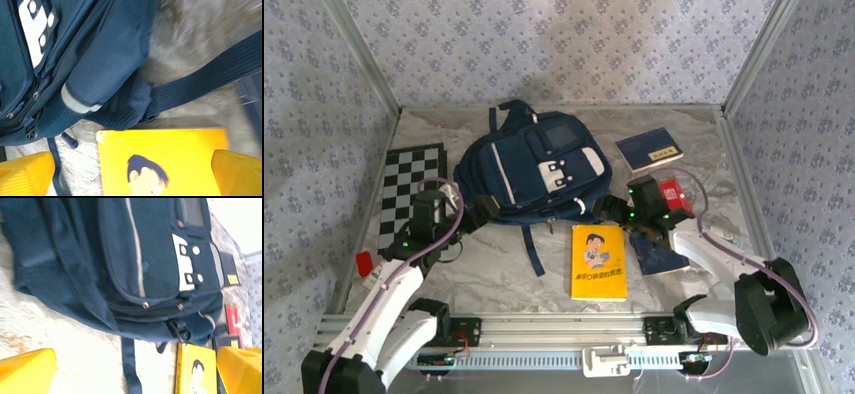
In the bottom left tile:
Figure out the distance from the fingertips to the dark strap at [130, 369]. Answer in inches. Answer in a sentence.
From the fingertips, the distance to the dark strap at [130, 369] comes to 7 in.
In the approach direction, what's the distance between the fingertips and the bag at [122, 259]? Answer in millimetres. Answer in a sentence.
The forward distance from the fingertips along the tool axis to the bag at [122, 259] is 127 mm.
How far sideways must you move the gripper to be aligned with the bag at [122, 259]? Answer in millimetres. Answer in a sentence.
The left-right offset of the bag at [122, 259] with respect to the end effector is 15 mm to the left.
